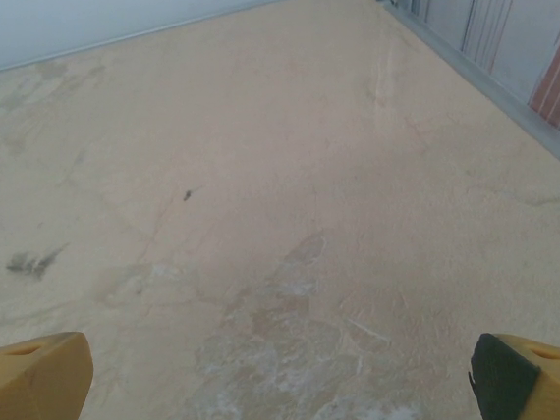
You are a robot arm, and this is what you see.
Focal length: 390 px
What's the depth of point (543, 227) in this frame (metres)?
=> around 0.202 m
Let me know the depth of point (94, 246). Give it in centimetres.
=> around 23.0 cm
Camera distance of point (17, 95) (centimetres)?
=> around 35.9 cm
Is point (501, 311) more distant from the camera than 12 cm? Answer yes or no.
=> yes
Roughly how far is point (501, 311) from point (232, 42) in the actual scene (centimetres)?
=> around 32.2 cm
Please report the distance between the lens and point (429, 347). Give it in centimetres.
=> around 16.9 cm
